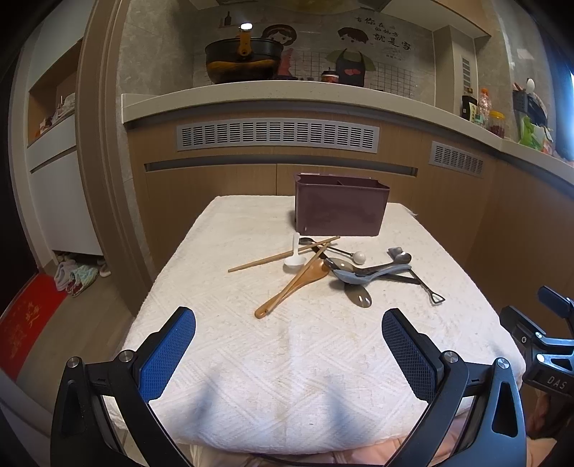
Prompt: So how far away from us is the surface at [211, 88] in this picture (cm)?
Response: Looks like 46.2 cm.

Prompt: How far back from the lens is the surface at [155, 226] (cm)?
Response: Around 70.3 cm.

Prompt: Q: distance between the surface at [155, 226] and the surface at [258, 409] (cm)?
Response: Just about 74.0 cm.

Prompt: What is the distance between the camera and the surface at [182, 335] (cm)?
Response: It's 9.3 cm away.

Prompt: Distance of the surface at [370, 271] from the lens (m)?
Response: Maybe 0.324 m.

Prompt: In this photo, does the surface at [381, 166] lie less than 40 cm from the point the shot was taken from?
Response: nope

